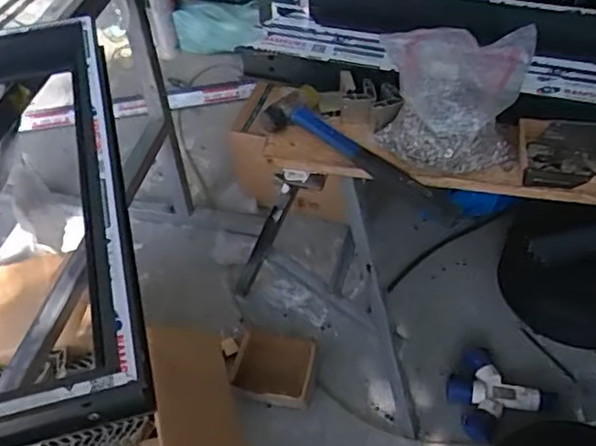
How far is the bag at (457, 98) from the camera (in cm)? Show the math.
Edges: (380, 42), (536, 42)
Physical size ≈ 18.5 cm
Size in pixels = 536 − 380 = 156 px
Focal length ≈ 620 px
Distance from the camera = focal length × physical size / size in pixels = 620 × 18.5 / 156 = 73.5 cm
